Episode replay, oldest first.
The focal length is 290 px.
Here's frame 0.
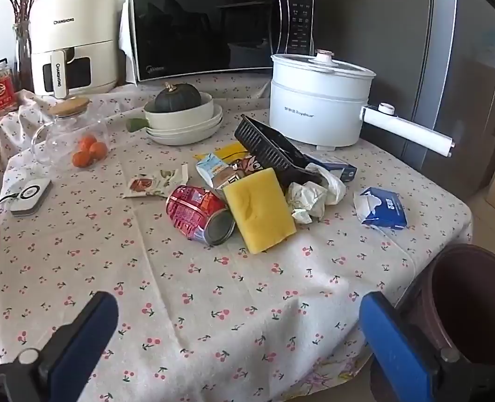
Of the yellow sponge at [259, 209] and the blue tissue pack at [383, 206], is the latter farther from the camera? yes
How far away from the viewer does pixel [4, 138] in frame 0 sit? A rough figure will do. 51 centimeters
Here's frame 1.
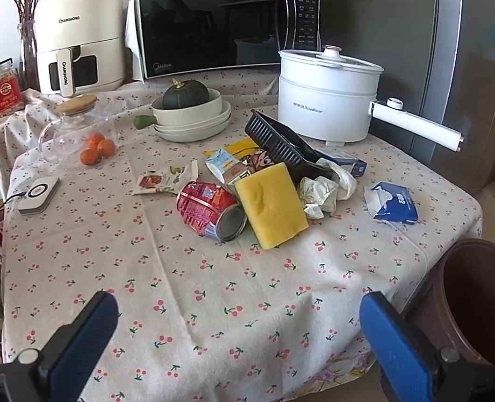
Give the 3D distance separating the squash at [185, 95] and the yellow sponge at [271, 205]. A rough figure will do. 35 centimeters
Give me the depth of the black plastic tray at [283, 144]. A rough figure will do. 35 centimeters
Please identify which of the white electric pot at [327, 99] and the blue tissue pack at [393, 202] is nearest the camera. the blue tissue pack
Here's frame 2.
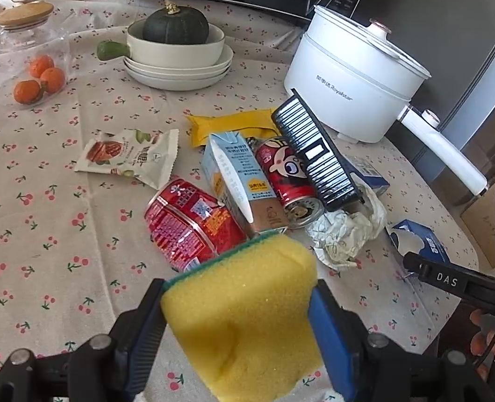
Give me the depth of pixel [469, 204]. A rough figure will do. 108 centimeters
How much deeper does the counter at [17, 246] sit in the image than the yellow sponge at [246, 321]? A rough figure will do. 8 centimeters
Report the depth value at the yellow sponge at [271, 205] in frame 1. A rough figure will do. 33 centimeters
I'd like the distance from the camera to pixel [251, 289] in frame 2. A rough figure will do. 10 centimeters
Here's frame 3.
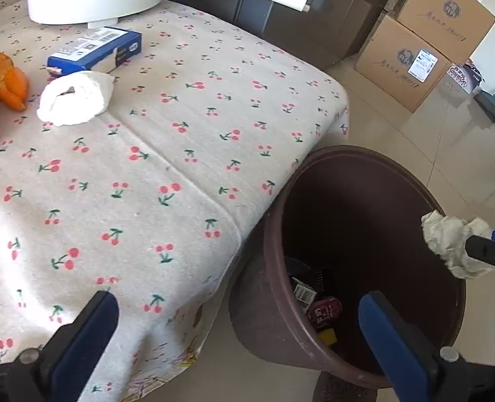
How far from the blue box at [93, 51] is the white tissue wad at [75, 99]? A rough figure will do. 9 centimeters
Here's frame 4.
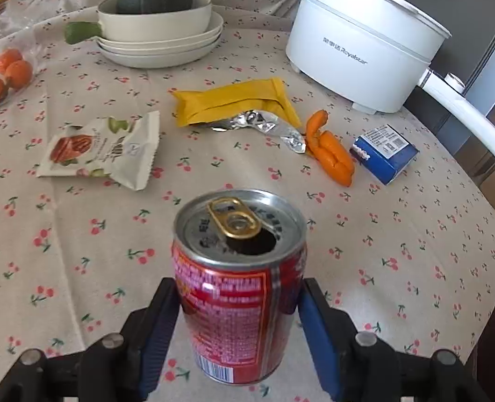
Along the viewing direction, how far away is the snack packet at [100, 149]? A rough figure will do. 23 centimeters
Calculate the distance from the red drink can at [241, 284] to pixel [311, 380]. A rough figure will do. 12 centimeters
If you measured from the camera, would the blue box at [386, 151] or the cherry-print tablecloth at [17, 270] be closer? the cherry-print tablecloth
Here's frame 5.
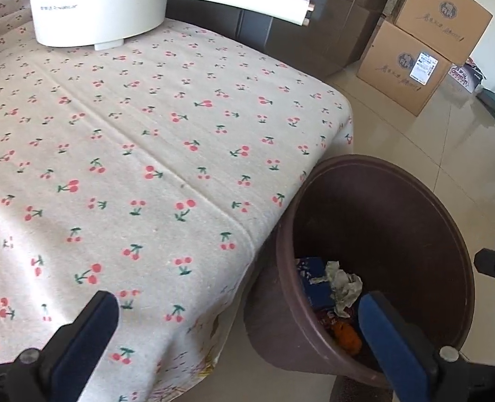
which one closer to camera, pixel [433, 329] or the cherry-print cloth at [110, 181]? the cherry-print cloth at [110, 181]
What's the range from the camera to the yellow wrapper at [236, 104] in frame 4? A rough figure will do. 27 centimeters
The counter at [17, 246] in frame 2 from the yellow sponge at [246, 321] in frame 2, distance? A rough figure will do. 21 centimeters
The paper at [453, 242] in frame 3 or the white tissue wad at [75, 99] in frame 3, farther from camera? the paper
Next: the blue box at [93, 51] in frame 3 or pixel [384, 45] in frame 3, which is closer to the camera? the blue box at [93, 51] in frame 3
